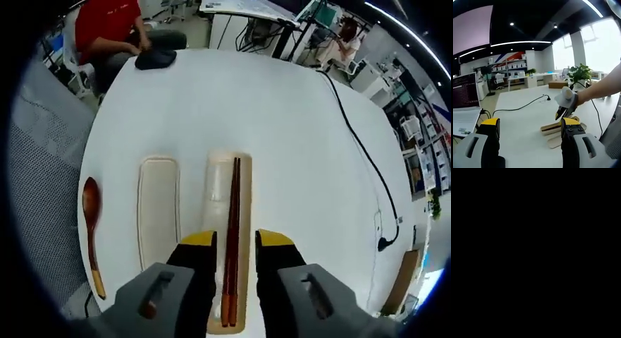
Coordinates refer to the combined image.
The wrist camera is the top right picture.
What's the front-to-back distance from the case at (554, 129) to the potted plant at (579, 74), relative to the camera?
0.6 meters
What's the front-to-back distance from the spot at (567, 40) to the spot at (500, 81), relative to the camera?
1.6 meters
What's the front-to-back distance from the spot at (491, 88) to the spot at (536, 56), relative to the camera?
1.3 meters
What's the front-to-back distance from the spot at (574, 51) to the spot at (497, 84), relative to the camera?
2.1 meters
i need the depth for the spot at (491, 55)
5.2 meters
